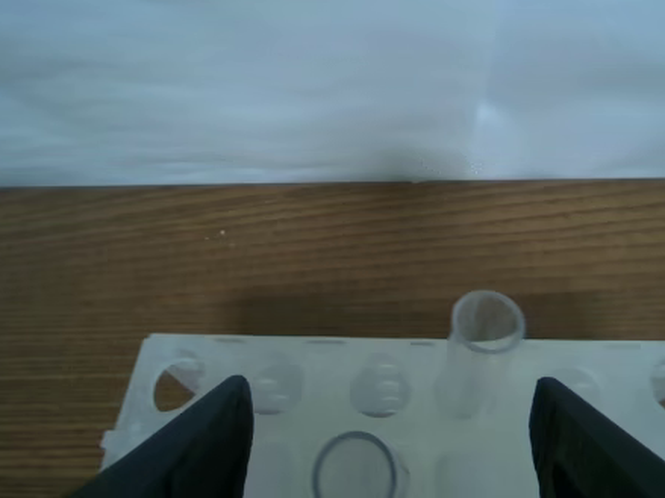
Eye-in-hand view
- hand lateral shift for the test tube at pixel (x=464, y=383) (cm): right 2.1
- the test tube at pixel (x=464, y=383) along-axis offset from the gripper tips (cm): 4.0
